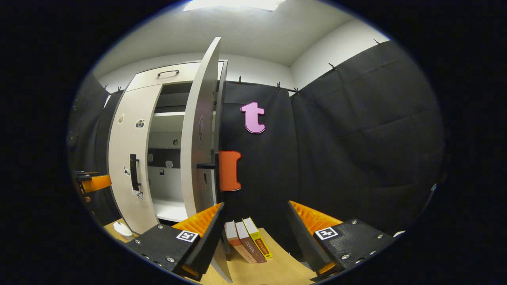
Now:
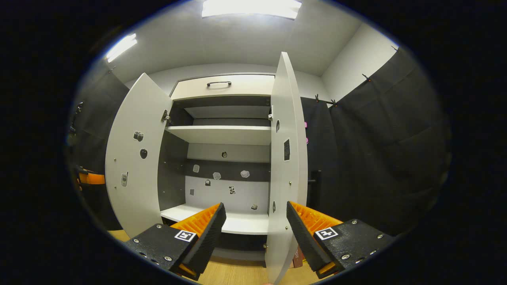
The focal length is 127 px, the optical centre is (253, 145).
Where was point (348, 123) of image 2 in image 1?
[308, 112]
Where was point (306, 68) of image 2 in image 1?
[275, 58]
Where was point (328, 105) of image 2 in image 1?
[290, 93]
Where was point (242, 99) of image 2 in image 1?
[186, 86]
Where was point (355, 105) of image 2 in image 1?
[317, 93]
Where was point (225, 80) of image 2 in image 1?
[174, 69]
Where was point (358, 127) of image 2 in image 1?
[319, 116]
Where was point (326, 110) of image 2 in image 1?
[288, 98]
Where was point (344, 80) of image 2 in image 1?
[313, 71]
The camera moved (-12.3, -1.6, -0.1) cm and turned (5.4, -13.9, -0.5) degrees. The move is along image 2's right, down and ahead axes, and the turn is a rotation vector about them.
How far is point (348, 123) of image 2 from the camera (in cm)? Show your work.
Same point in image 1: (308, 112)
Lens distortion: too large to triangulate
Estimated depth ≈ 87.7 cm
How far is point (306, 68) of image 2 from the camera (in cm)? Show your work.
Same point in image 1: (275, 58)
Lens distortion: too large to triangulate
Estimated depth ≈ 181.5 cm
